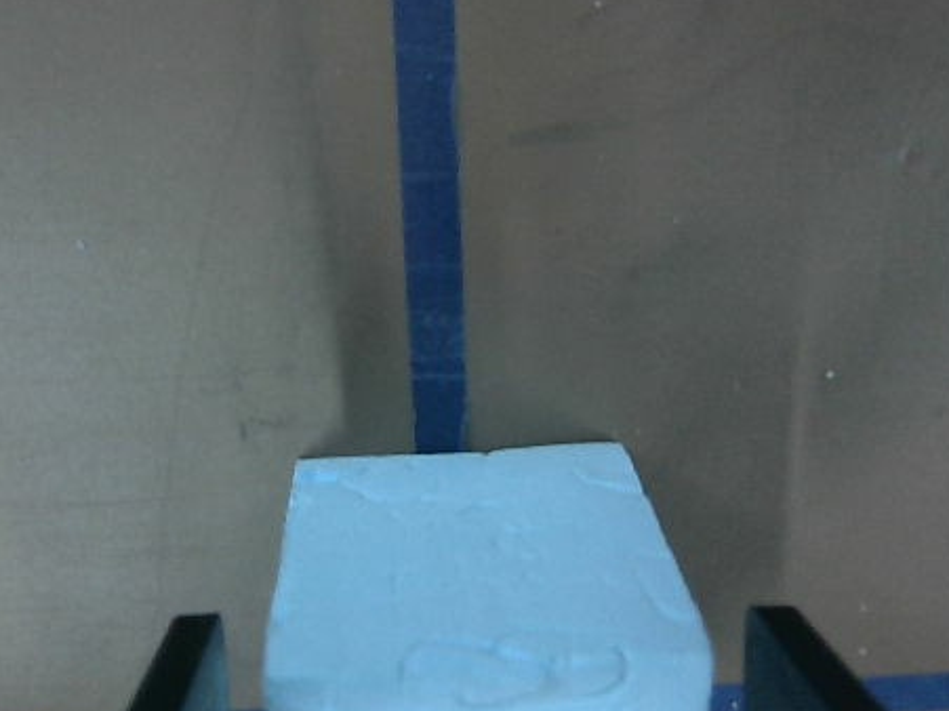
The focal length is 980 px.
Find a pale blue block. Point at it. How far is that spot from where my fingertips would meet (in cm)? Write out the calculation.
Where the fingertips would meet: pixel (480, 642), depth ≈ 16.0 cm
Pale blue block: pixel (485, 627), depth ≈ 13.2 cm
Ahead = object depth − fingertip depth = 13.2 − 16.0 = -2.8 cm
Right of the fingertips ≈ -0.1 cm
Down from the fingertips ≈ -1.2 cm
Straight-line distance = √(ahead² + right² + down²) = √((-2.8)² + (-0.1)² + (-1.2)²) = 3.0 cm
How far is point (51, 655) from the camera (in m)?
0.20
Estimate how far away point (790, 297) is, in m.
0.17
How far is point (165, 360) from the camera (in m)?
0.18
